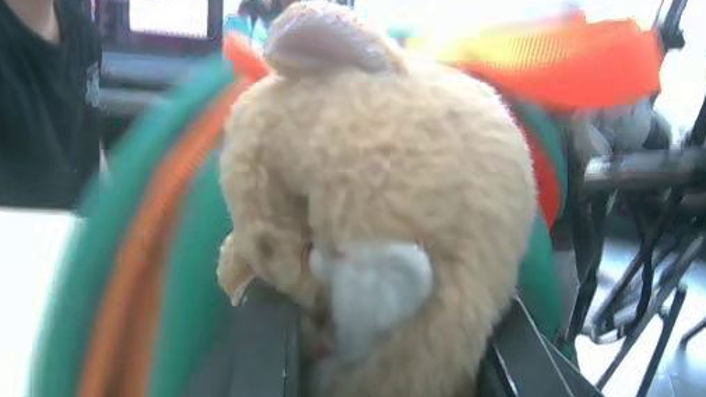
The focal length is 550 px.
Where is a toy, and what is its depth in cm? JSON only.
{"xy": [385, 213], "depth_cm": 7.0}
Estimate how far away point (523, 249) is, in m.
0.073
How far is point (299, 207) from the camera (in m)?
0.080
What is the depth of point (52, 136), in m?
0.828
